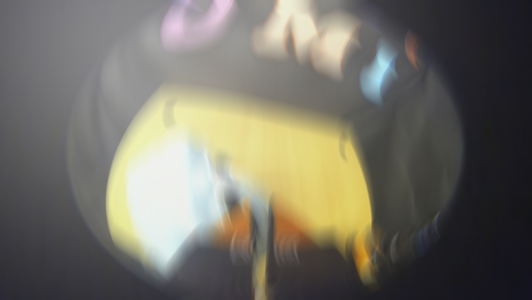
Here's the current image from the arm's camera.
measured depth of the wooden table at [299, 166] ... 47 cm
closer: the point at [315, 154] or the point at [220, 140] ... the point at [220, 140]
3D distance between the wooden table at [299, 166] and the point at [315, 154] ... 11 cm
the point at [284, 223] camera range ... 10 cm
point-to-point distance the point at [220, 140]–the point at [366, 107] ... 67 cm
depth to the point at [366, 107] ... 47 cm
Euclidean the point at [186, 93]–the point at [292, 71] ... 46 cm
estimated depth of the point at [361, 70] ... 30 cm
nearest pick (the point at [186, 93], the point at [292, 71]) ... the point at [292, 71]
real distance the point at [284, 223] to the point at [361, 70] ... 57 cm
